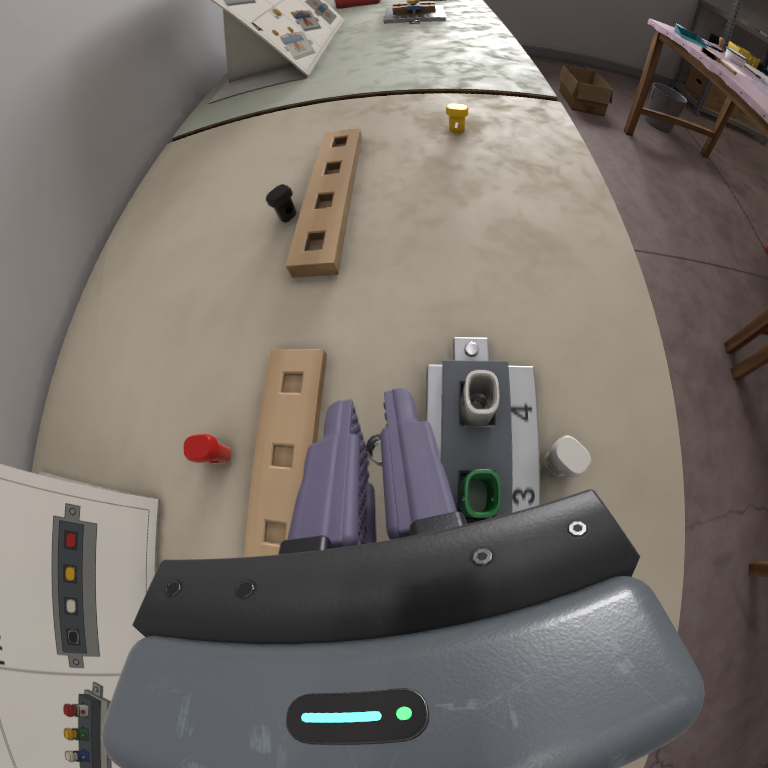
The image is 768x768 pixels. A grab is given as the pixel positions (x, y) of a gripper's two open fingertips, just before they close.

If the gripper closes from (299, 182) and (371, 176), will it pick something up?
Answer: Yes

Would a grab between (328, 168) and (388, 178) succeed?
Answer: No

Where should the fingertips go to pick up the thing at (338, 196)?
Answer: [[306, 177], [365, 186]]

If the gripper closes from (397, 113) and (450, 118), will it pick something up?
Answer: No

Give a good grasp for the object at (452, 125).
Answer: [[429, 122], [485, 129]]

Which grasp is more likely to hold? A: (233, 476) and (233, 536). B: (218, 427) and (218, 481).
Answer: B

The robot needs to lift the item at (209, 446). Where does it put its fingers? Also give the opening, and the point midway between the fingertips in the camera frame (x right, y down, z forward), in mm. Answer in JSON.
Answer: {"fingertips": [[215, 483], [219, 426]], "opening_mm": 40, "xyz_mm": [-116, 49, 233]}

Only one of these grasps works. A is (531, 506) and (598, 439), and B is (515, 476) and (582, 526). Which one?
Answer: A

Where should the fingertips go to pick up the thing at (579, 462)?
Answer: [[538, 486], [577, 437]]

